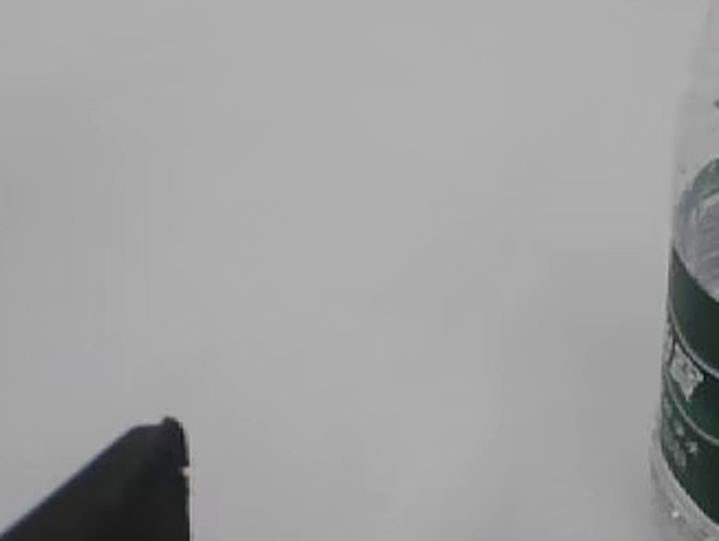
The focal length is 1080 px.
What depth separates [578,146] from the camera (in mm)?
367

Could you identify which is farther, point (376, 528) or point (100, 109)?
point (100, 109)

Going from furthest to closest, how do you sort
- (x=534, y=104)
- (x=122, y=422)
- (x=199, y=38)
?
(x=199, y=38), (x=534, y=104), (x=122, y=422)

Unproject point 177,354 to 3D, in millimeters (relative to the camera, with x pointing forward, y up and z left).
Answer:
(307, -23, 50)

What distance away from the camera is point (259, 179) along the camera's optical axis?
14.62 inches

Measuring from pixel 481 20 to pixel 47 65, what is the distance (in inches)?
7.03

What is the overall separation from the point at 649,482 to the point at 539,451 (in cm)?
2.7

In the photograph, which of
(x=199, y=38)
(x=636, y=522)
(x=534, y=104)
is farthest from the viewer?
(x=199, y=38)

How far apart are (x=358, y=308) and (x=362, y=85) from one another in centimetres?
13.2

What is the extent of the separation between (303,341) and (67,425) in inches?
2.52

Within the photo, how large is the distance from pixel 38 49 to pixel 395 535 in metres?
0.302

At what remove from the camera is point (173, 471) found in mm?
116

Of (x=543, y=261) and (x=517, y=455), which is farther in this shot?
(x=543, y=261)

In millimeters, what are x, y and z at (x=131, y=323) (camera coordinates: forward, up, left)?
(319, -15, 65)

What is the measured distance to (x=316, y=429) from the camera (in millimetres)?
278

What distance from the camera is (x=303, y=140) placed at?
38.9 cm

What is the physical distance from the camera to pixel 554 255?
0.321m

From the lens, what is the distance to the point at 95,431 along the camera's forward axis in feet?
0.943

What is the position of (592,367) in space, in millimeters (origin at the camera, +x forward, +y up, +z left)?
(283, -26, -62)

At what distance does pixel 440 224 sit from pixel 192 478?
0.380ft

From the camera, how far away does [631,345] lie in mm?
287

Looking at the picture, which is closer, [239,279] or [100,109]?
[239,279]

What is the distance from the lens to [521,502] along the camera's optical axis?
0.824 ft
